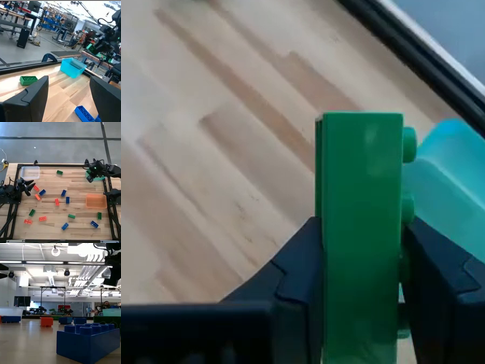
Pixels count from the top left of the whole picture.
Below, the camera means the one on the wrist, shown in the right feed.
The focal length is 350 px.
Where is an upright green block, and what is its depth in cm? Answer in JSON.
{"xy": [359, 202], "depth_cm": 8.5}
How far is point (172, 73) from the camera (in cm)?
31.7
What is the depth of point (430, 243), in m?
0.08
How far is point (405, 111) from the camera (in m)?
0.33
